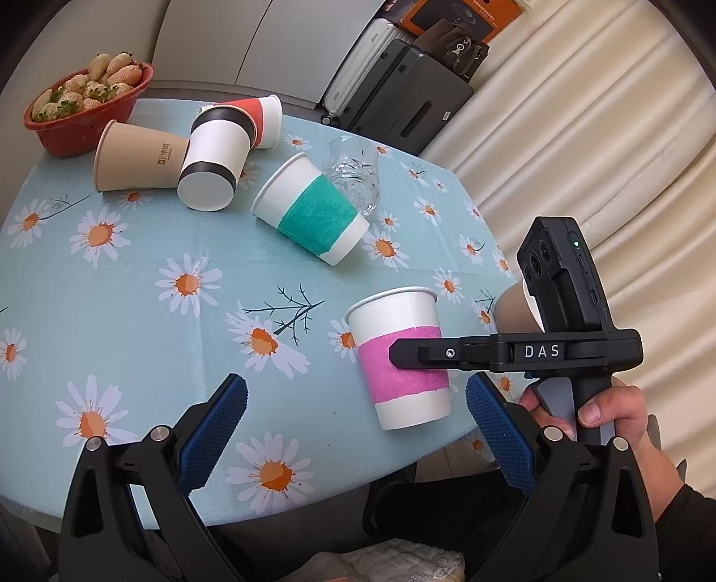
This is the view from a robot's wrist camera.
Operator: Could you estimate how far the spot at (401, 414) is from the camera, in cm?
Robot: About 16.9 centimeters.
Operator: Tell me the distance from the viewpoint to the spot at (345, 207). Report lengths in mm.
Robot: About 233 millimeters.
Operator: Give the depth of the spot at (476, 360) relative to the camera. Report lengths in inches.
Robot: About 5.3 inches.
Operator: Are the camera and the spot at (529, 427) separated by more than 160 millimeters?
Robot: No.
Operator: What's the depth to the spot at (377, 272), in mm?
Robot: About 302 millimeters.
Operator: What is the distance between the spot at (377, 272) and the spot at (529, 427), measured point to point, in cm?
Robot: About 24.4 centimeters.
